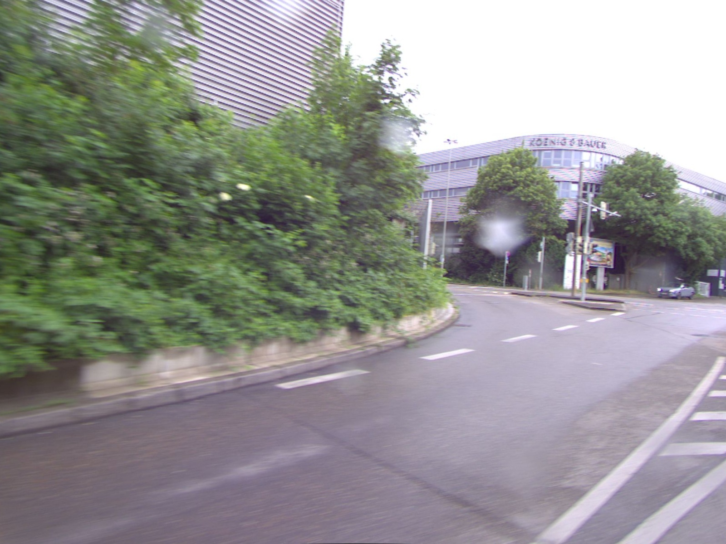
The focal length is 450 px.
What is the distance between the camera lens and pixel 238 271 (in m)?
7.41

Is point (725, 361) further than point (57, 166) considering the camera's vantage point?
Yes

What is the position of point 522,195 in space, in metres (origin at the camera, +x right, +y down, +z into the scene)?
(16.42, -7.59, 46.14)

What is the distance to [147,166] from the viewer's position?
7.25 meters

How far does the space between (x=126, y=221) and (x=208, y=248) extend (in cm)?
120

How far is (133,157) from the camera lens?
277 inches

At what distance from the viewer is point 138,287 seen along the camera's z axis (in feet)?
20.8

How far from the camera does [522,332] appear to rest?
1063cm

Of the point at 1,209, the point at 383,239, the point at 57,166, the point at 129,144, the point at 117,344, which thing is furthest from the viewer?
the point at 383,239

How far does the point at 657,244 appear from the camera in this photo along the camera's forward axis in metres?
53.5

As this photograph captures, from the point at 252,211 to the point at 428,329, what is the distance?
15.7 ft

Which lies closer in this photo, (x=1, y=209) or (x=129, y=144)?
(x=1, y=209)

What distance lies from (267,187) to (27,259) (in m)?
4.22

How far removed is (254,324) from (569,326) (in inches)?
356

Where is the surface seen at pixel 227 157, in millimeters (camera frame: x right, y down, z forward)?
(-2414, -1960, 7950)

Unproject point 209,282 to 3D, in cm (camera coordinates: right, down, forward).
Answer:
(-227, 15, 657)

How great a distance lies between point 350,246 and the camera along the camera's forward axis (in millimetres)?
10684

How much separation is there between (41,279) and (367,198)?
8.30 m

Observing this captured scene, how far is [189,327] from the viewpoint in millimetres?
5718

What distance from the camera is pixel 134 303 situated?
5.44m

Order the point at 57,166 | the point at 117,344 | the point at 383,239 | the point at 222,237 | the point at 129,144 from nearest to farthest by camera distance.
the point at 117,344 < the point at 57,166 < the point at 129,144 < the point at 222,237 < the point at 383,239

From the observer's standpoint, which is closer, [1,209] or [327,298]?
[1,209]

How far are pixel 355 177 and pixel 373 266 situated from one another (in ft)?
7.38
